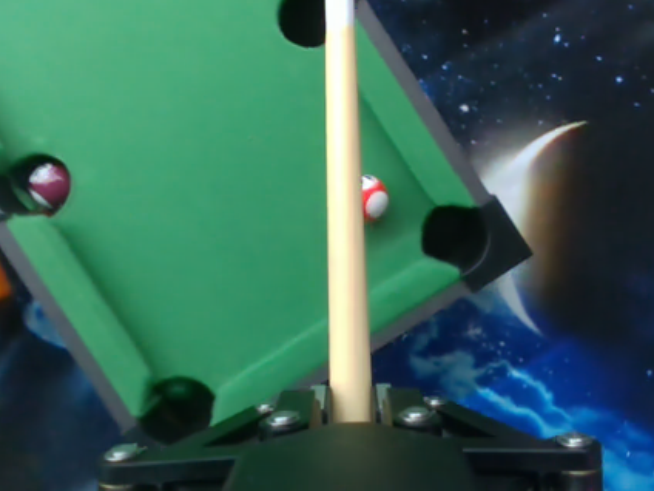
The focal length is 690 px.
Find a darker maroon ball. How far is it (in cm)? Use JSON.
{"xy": [51, 175], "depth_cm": 37.8}
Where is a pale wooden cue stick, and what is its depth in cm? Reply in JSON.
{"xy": [349, 331], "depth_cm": 16.8}
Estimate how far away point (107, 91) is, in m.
0.38
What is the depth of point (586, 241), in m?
0.44
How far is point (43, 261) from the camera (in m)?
0.36
